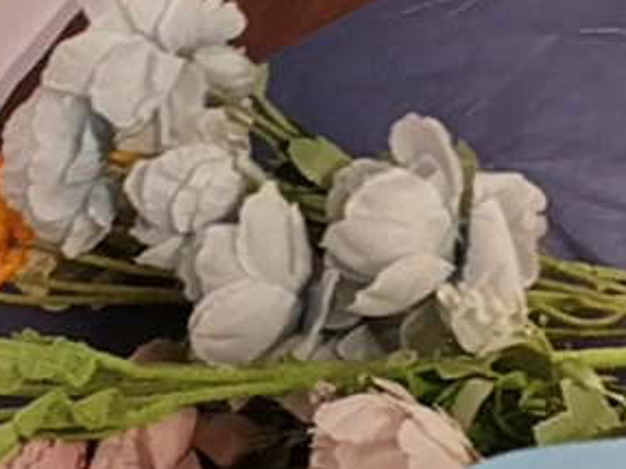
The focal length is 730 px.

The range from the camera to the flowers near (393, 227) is 8.0 in.
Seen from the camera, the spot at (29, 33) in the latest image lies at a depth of 17.9 in.
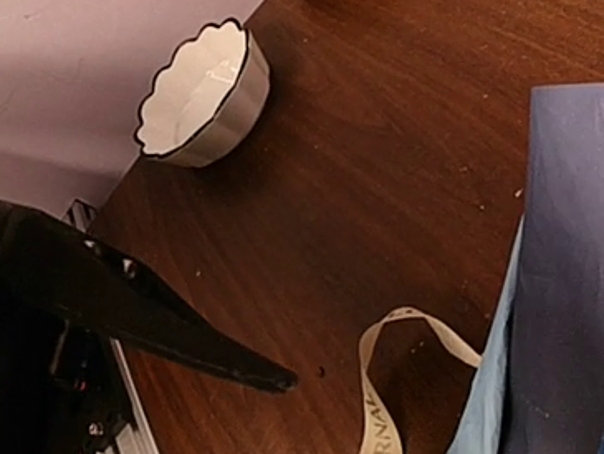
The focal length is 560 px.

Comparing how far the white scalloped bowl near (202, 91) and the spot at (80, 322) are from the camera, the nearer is the spot at (80, 322).
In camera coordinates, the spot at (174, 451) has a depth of 14.4 in.
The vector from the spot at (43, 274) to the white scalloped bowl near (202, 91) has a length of 15.5 in.
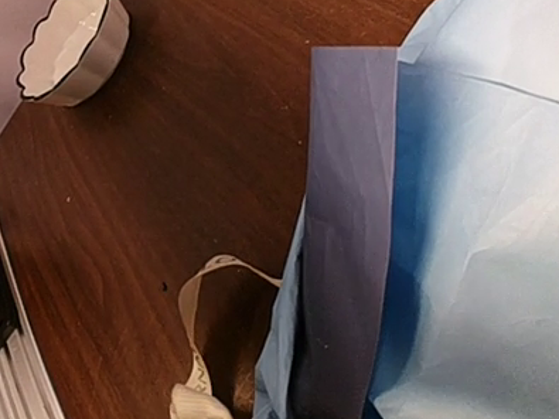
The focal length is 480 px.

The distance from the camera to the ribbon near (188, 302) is 11.7 in.
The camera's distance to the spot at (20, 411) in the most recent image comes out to 13.8 in.
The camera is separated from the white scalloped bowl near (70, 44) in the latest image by 17.5 in.
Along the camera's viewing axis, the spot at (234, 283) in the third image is 11.2 in out.
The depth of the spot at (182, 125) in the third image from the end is 9.0 in.
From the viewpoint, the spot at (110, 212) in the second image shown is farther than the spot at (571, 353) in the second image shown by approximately 16.3 in.
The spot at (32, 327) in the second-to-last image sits 5.8 in from the camera.
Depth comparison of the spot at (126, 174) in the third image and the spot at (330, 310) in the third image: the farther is the spot at (126, 174) in the third image.
